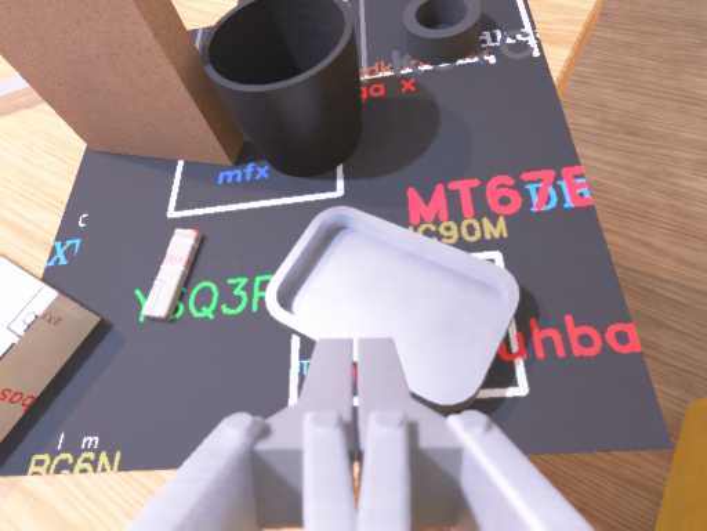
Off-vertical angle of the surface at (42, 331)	0°
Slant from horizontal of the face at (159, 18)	90°
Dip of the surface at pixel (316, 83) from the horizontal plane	89°
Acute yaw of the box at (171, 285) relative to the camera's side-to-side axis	80°
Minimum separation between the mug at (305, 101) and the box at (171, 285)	55 mm
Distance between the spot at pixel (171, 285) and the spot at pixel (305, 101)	115 mm
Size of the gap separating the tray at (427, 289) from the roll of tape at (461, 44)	125 mm
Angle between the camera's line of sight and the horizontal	60°
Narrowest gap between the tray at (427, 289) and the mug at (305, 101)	35 mm
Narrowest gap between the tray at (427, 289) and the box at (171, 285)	55 mm
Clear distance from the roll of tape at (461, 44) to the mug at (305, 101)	52 mm
